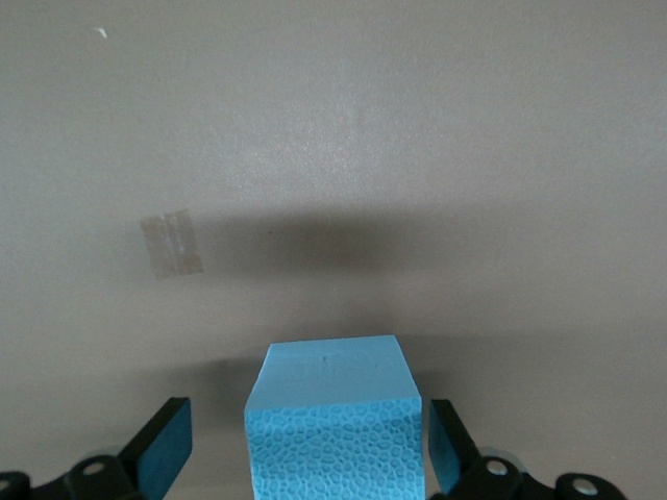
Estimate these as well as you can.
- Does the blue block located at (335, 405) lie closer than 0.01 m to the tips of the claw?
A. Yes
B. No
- B
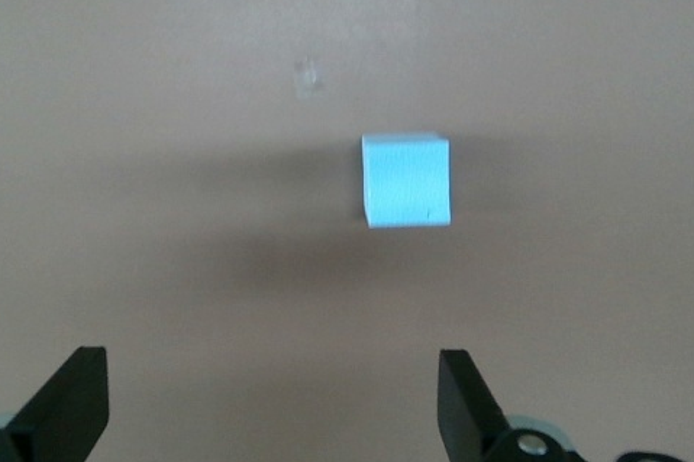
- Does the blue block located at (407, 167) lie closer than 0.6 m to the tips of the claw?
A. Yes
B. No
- A
